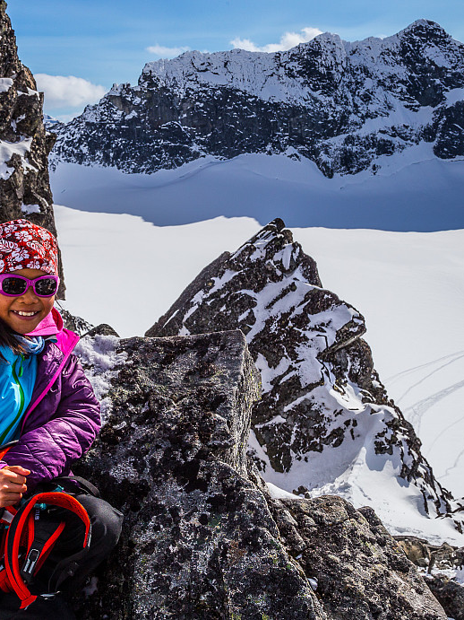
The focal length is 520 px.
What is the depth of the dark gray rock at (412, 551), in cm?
502.0
